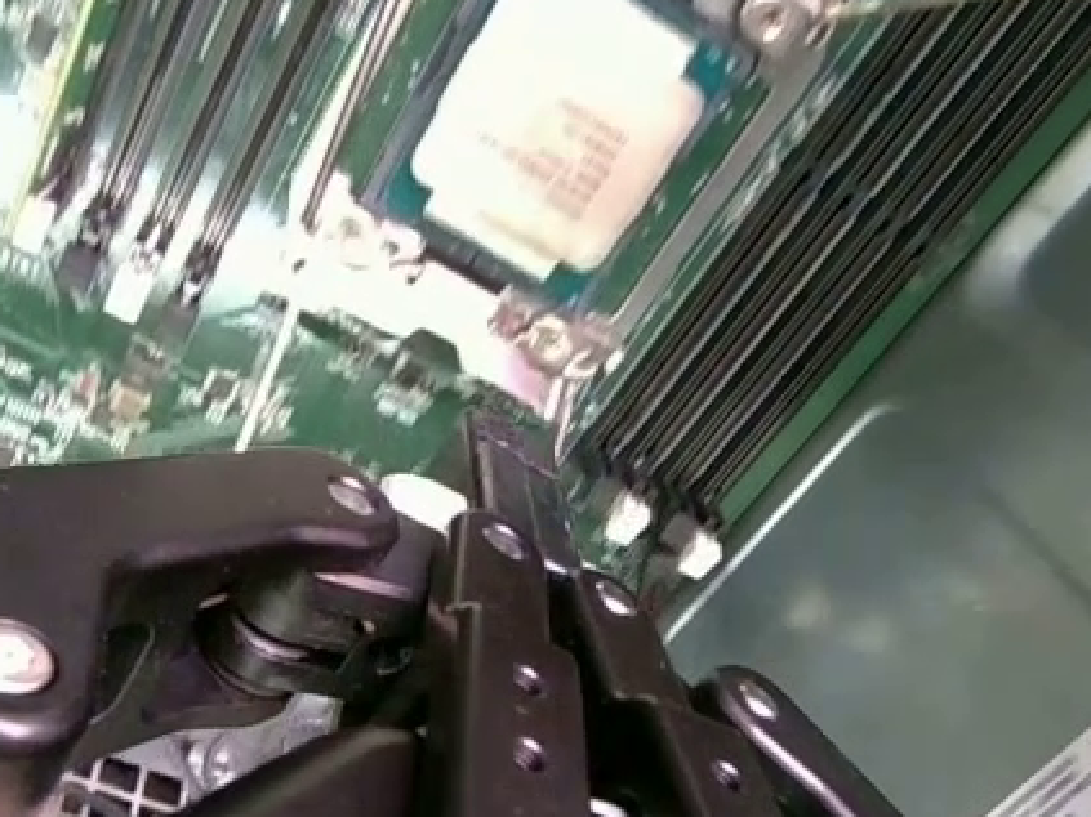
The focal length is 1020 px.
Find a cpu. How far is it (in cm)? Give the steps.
Position in the image: (550, 132)
Edge pixels: (460, 65), (657, 183)
Apparent size = √((657 − 460)² + (183 − 65)²) = 230 px
Actual size ≈ 4.3 cm
Depth = focal length × actual size ÷ apparent size = 1020 × 4.3 ÷ 230 = 19.1 cm
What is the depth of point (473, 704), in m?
0.088
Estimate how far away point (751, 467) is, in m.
0.235
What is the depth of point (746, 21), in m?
0.177
